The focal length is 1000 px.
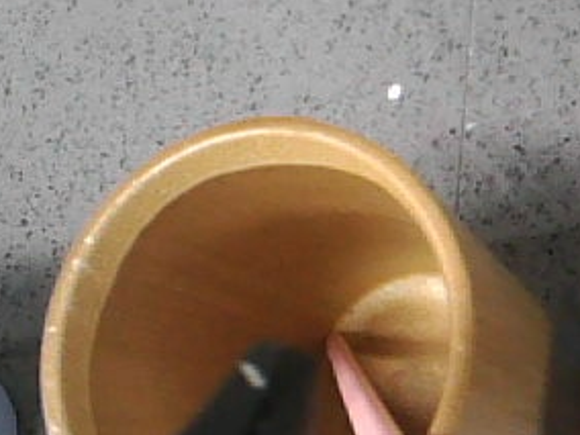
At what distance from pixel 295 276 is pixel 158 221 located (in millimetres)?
64

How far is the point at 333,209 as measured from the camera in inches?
8.95

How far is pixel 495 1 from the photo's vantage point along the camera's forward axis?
0.320 m

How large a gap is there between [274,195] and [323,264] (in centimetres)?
5.4

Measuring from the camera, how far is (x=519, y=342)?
0.200 metres

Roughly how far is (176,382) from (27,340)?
0.153 meters

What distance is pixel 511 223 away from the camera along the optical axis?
30.0cm

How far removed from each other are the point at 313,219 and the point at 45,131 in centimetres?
17.7

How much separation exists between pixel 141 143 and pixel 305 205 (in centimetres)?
15.2

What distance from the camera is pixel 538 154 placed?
0.992 feet

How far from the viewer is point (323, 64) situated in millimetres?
340

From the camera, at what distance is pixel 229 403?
9.8 centimetres

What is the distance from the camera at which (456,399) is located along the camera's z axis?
16.4cm

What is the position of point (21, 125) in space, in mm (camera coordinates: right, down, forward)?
(-98, -35, 385)

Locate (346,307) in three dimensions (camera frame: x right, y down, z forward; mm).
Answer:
(16, 26, 296)

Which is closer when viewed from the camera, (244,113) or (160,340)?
(160,340)

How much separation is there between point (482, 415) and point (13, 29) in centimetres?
28.4

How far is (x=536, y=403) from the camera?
22.0 cm

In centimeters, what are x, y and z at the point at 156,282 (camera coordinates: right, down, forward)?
(-2.7, 1.3, 21.2)
